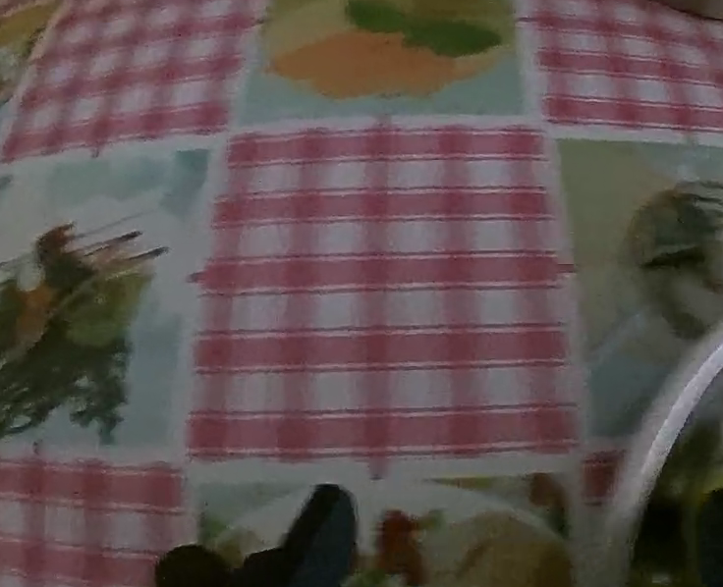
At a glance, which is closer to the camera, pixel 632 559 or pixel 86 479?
pixel 632 559

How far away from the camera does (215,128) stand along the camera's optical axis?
232 millimetres

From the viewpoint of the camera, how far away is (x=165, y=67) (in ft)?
0.82

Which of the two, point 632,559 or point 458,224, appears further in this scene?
point 458,224

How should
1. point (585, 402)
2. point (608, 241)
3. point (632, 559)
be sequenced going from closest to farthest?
point (632, 559) → point (585, 402) → point (608, 241)

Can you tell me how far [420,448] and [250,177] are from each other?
4.58 inches

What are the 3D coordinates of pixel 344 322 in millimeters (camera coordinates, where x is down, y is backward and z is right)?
(9, -194, -6)

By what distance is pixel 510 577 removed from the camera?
15.7 centimetres

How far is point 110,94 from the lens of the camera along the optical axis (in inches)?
9.77

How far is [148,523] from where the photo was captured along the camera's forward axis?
0.17m

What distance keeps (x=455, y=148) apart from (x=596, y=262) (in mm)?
67

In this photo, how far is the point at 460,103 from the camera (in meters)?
0.23

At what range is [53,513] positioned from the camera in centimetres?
17.9

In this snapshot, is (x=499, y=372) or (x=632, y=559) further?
(x=499, y=372)

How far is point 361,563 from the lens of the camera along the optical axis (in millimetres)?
164

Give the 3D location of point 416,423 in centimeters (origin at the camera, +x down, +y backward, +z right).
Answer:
(3.9, -17.8, 1.6)

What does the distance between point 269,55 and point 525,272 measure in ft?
0.47

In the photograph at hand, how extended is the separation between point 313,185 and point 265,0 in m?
0.11

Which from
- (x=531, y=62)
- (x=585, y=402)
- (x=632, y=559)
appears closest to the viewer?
(x=632, y=559)

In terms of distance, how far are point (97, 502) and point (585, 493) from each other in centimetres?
15.7

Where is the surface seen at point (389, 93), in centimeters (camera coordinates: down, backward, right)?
(-7.9, -23.0, 0.8)

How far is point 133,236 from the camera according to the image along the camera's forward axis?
0.712 feet

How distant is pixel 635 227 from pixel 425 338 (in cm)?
8.5
